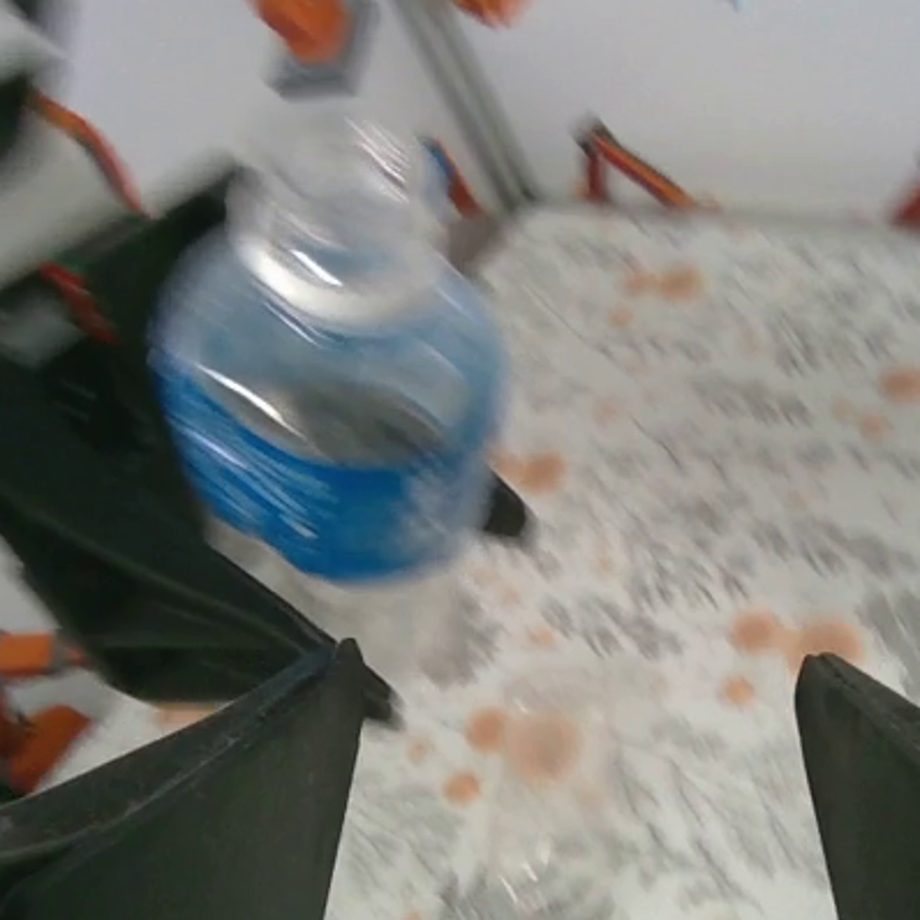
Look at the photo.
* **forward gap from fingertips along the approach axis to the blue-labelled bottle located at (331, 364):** 2.0 in.
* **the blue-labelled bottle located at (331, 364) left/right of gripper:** Left.
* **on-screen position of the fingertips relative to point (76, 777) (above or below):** Above.
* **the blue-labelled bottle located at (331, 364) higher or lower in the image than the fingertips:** Higher.
